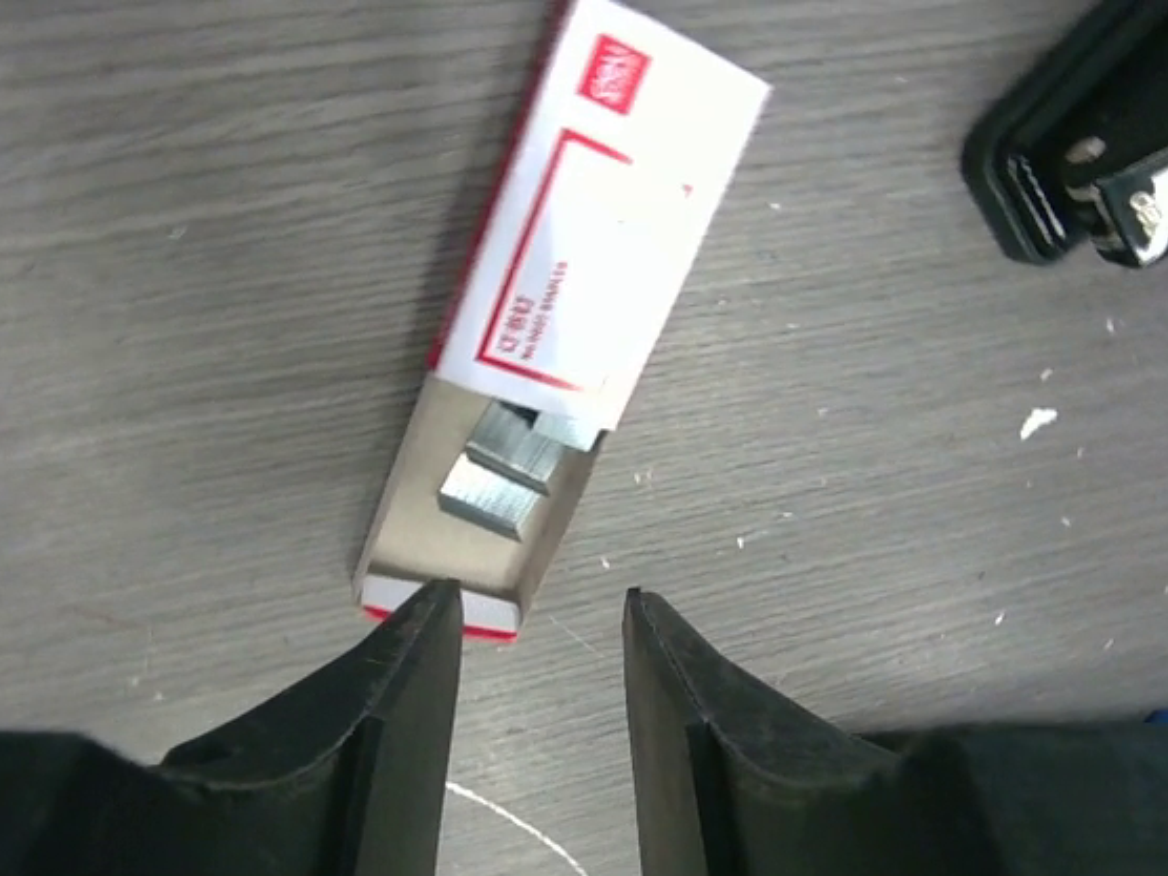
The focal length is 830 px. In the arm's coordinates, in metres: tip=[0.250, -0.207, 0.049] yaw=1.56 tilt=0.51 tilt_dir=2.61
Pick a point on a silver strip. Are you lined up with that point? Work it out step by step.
Silver strip: at (477, 494)
Where the gripper would land: (498, 518)
Error right in the image ≈ -0.004 m
Error up in the image ≈ 0.006 m
Image right, in the arm's axes = (cos(yaw), sin(yaw)) = (cos(1.56), sin(1.56)) = (0.011, 1.000)
Image up, in the arm's axes = (-sin(yaw), cos(yaw)) = (-1.000, 0.011)
Move = error right × image right + error up × image up = -0.004 × (0.011, 1.000) + 0.006 × (-1.000, 0.011) = (-0.006, -0.004) m
Goal = tip + move = (0.250, -0.207) + (-0.006, -0.004) = (0.244, -0.211) m
Length of the move = √((-0.006)² + (-0.004)²) = 0.007 m
Lined up (within 0.02 m)? 0.007 < 0.02, so yes
